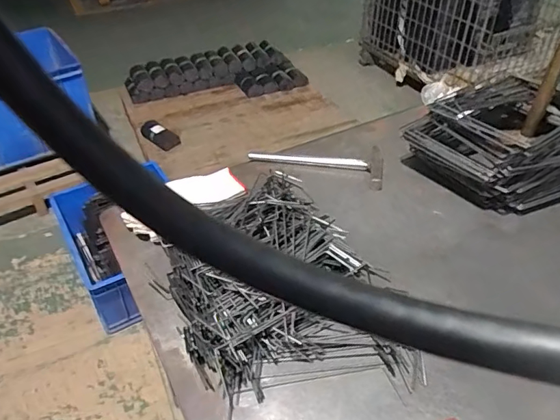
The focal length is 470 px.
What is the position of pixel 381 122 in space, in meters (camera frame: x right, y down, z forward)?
(0.230, -0.199, 1.080)

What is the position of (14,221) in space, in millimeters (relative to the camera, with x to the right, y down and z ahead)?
(-1081, 49, 1846)

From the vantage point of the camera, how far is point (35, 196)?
6.237 feet

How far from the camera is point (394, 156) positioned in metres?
0.96

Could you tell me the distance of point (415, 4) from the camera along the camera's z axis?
2.41 metres

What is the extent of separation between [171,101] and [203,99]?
17.4 centimetres

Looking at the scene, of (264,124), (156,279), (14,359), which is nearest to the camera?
(156,279)

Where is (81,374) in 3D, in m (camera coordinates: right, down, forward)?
(-0.593, 0.489, 1.360)

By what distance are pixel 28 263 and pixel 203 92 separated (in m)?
1.25

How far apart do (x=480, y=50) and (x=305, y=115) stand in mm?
848

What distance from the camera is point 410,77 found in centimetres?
265.0

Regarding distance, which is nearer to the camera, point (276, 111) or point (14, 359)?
point (14, 359)

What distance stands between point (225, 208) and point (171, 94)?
1864 millimetres

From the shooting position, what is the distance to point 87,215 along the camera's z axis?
1.70 meters

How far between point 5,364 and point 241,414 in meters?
1.17

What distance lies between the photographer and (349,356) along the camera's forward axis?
2.007 feet

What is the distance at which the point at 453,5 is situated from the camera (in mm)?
2268

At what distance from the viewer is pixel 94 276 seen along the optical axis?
1.64m

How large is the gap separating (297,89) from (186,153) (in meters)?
0.77

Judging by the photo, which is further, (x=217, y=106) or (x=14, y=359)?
(x=217, y=106)

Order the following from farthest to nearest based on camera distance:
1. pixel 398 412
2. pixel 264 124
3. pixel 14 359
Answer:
pixel 264 124
pixel 14 359
pixel 398 412

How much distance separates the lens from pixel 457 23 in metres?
2.28

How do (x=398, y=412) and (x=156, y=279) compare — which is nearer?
(x=398, y=412)
